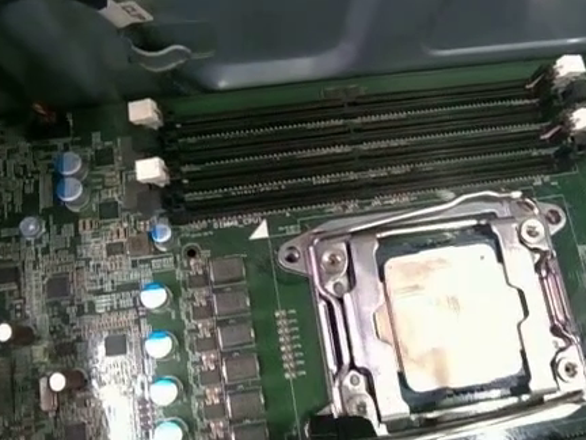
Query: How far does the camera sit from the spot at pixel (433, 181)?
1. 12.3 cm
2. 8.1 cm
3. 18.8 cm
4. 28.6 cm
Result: 3
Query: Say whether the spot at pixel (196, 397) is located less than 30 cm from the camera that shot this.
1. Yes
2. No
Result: 1
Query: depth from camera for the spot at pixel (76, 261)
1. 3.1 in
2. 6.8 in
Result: 2
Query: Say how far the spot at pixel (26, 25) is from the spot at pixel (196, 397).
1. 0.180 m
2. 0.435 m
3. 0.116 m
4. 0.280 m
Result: 3
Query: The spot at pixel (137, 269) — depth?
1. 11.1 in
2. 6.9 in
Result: 2
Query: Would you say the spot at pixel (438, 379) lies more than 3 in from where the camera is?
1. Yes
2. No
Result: 1
